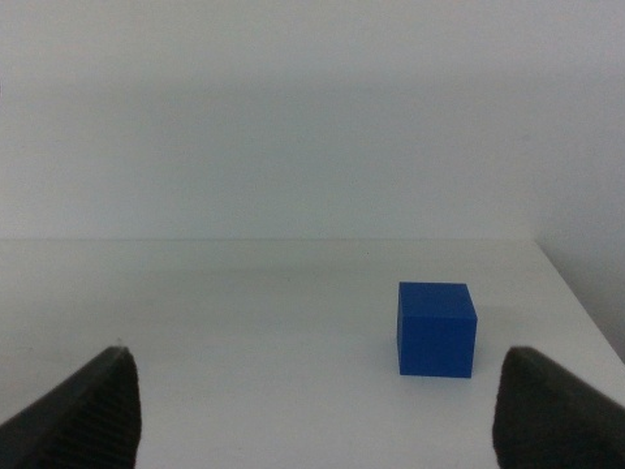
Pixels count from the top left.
Please estimate how far the point at (610, 224) lies from the point at (190, 339). Report lengths in cm.
Answer:
roughly 46.1 cm
Please estimate how far the point at (551, 80) lies from the point at (444, 296). Report lengths in cm.
Answer:
roughly 28.5 cm
Please estimate how far the point at (3, 373) lies from the point at (551, 387). Report lengths in cm.
Answer:
roughly 44.0 cm
Which of the two, the point at (108, 77) or the point at (444, 296), is further from the camera?
Answer:
the point at (108, 77)
Give me the range from the camera to the point at (610, 224). Report lengths in cm.
Answer:
roughly 65.1 cm
Which is closer to where the photo was taken from, the point at (551, 387) or the point at (3, 373)?
Answer:
the point at (551, 387)
Report the depth value at the point at (190, 339). Report lengths in cm.
Answer:
roughly 47.8 cm
How far away does the point at (551, 80) sit from the point where this was shot? Report lengths in cm.
Answer:
roughly 59.6 cm
